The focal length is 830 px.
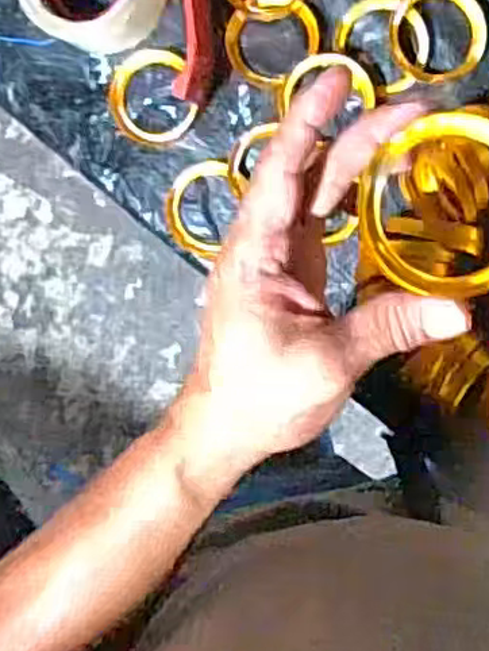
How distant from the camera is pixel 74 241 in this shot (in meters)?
1.433

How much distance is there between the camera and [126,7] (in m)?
0.623

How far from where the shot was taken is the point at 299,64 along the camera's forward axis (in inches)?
24.18

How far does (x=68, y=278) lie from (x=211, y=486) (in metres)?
1.132

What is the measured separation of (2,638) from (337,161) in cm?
23.7

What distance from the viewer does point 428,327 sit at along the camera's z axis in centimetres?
31.8

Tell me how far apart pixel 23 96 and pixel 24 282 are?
0.814m

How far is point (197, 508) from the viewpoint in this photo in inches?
14.20

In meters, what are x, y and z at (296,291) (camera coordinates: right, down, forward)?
(0.022, -0.014, 0.330)

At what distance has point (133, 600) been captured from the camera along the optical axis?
0.369 metres

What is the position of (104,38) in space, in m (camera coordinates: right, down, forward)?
(-0.105, -0.223, 0.644)

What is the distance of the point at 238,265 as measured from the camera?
1.073 feet

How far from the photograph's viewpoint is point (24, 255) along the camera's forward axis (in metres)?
1.458

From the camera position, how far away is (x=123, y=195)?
67.8 cm

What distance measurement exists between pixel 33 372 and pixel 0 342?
7.6cm

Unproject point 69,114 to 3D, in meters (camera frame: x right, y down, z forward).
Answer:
(-0.137, -0.170, 0.675)
